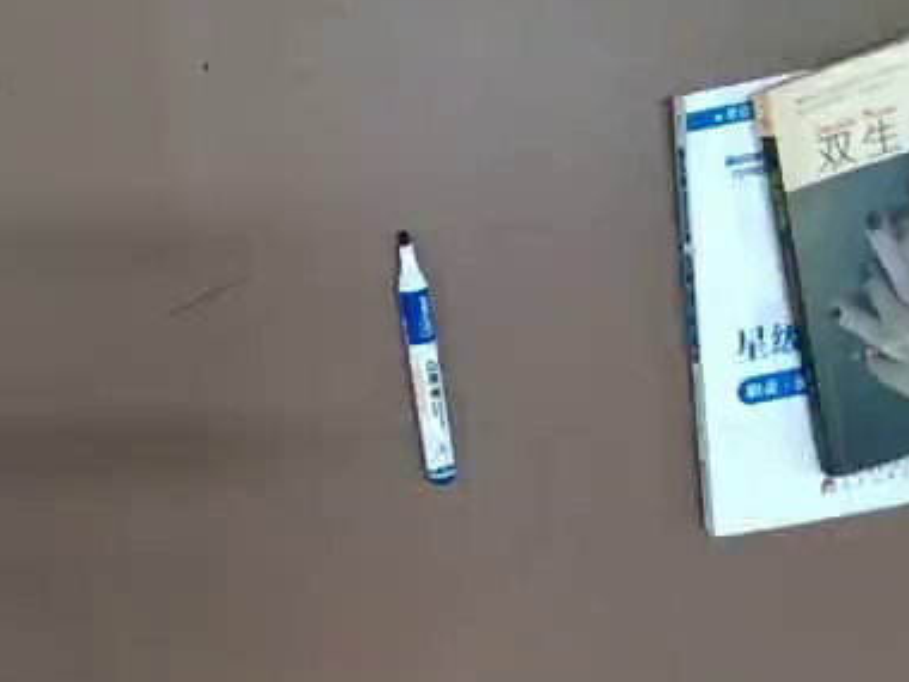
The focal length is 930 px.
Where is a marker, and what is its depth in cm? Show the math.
Pixel: (431, 415)
Opposite edges: (404, 231), (443, 481)
Size in pixels = √((443 - 404)² + (481 - 231)²) = 253 px
True size ≈ 13.5 cm
Distance = focal length · true size / size in pixels = 930 · 13.5 / 253 = 49.6 cm
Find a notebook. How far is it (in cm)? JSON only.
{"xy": [761, 477], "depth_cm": 50.7}
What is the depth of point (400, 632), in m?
0.545
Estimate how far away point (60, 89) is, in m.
0.455
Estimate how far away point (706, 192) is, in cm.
46.1
